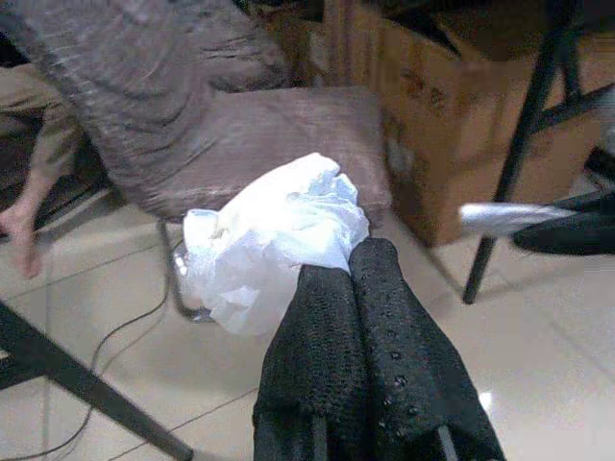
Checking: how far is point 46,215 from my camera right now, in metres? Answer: about 1.125m
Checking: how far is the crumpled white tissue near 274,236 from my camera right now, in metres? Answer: about 0.100m
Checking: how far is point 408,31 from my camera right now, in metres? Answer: about 0.807m
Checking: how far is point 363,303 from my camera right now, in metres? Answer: about 0.072m
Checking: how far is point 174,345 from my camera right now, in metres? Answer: about 0.886m
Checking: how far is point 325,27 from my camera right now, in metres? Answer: about 1.111m
